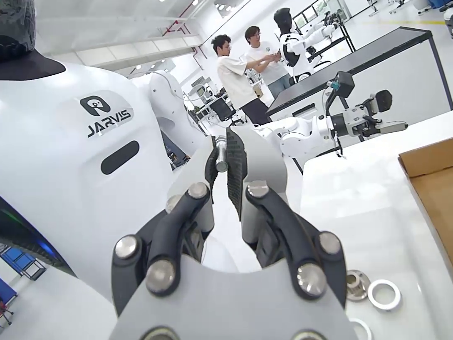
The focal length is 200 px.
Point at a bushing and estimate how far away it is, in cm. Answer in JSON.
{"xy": [354, 289], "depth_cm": 33.5}
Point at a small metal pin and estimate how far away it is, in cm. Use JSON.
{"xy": [221, 155], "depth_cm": 12.1}
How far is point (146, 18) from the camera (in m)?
5.04
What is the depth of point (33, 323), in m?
2.37
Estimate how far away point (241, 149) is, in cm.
10.7
